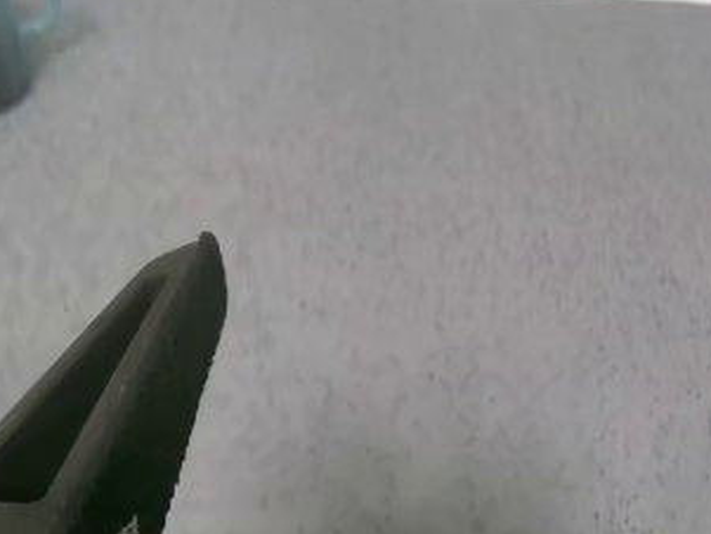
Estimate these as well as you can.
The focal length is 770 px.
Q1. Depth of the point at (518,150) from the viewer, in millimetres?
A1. Roughly 568 millimetres.

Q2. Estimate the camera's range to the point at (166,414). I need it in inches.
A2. Around 4 inches.

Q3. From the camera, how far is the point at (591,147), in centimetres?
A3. 58 centimetres or so.

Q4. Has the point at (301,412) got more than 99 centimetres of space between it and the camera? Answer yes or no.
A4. no

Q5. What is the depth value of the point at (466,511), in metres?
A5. Somewhere near 0.39 metres.

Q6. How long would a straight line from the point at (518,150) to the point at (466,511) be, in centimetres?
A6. My estimate is 28 centimetres.

